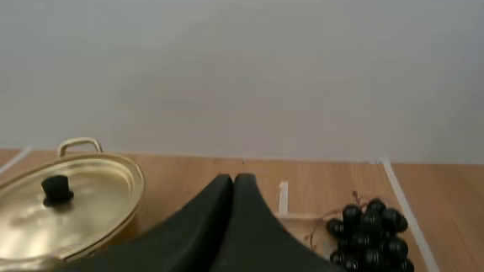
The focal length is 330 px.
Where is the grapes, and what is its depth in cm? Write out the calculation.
Pixel: (369, 244)
Edges: (333, 250), (406, 242)
Span in pixels = sqrt((406 - 333)^2 + (250 - 242)^2) = 73 px
Actual span ≈ 7.2 cm
Depth = focal length * actual span / span in pixels = 330 * 7.2 / 73 = 32.5 cm
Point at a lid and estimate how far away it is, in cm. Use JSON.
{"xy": [76, 210], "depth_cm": 32.8}
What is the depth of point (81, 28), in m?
0.47
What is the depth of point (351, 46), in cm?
45.5
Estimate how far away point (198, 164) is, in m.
0.53
